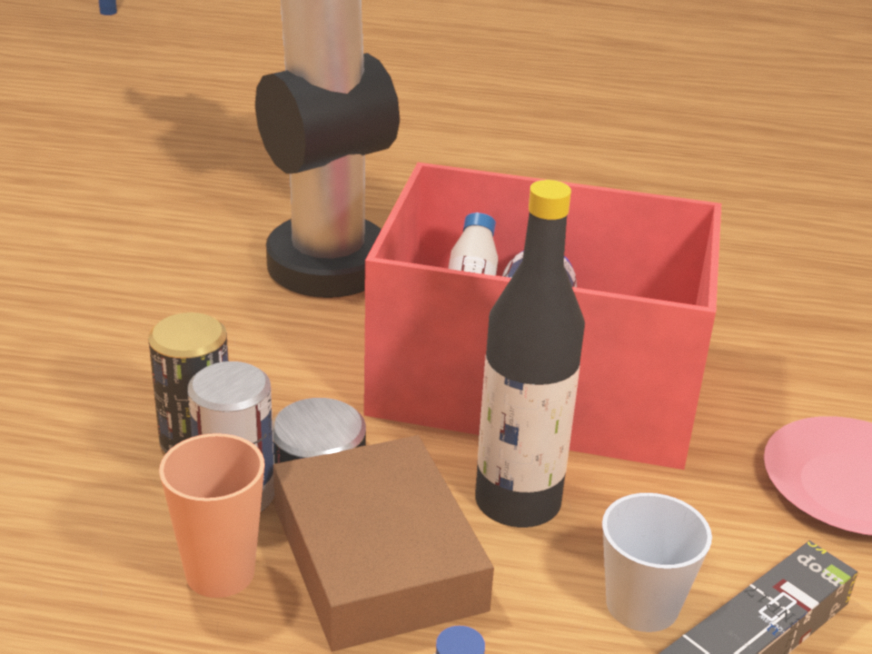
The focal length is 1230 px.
How far off is the box at (x=381, y=541) from the cup at (x=219, y=521)? Round it.

Close to 0.13 metres.

How much distance separates the camera from the surface at (x=703, y=507)? Round it.

That's 1.07 metres.

Could you estimate how far the cup at (x=219, y=521) is from the camera? Round it.

Roughly 0.91 metres from the viewpoint.

From the can at (x=316, y=429), how far is the surface at (x=118, y=454)? Round it.

I get 0.18 metres.

What's the extra depth of the surface at (x=290, y=412) beyond the box at (x=381, y=541)? Round it.

That's about 0.15 metres.

what depth is the surface at (x=551, y=607) at
Round it.

The camera is 0.97 metres from the surface at (x=551, y=607).

how far away is the can at (x=316, y=429) from the camera in this shot
Round it.

1.08 metres from the camera.

Quick one: depth of the surface at (x=168, y=394)? Round it.

The depth is 1.05 metres.

